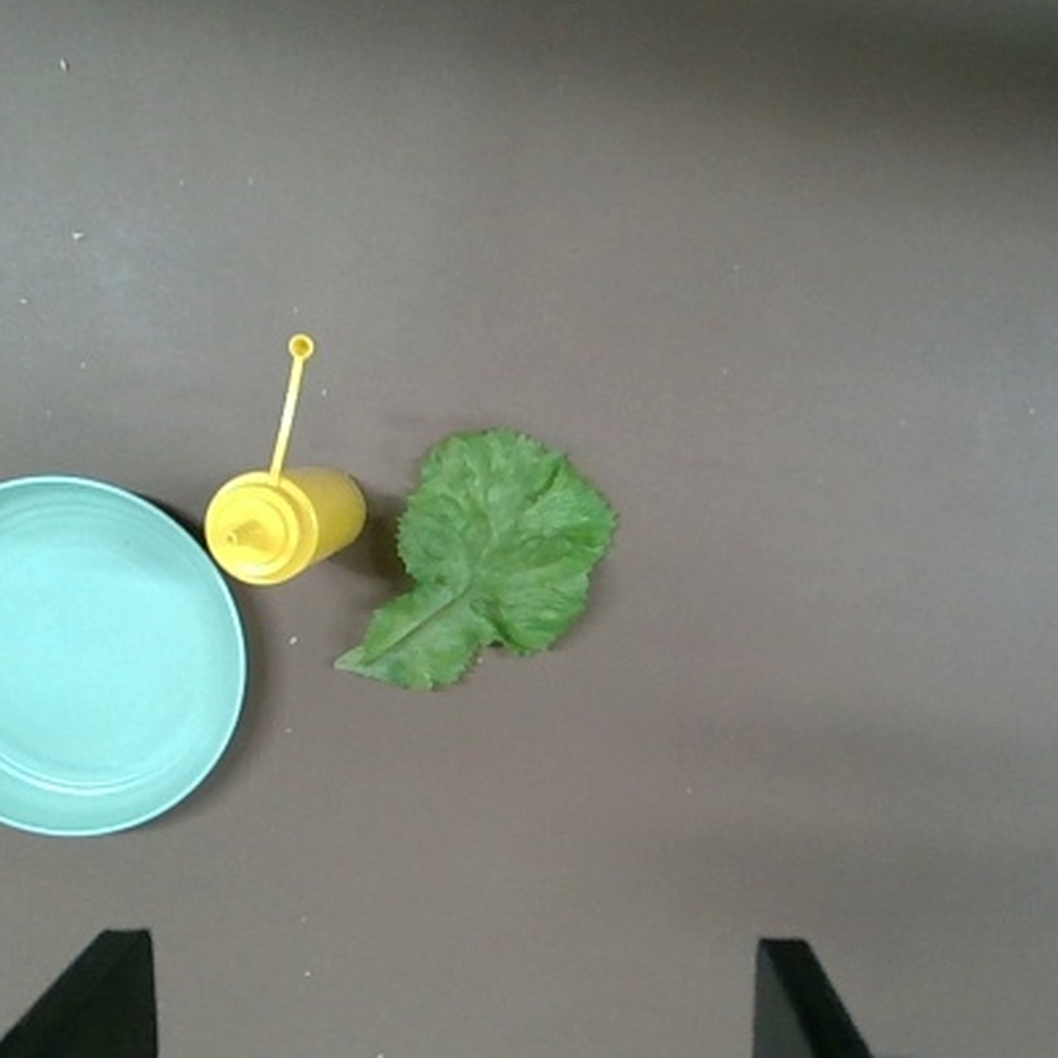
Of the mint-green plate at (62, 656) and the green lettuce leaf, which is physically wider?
The mint-green plate

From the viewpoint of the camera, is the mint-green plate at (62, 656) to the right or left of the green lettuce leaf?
Left

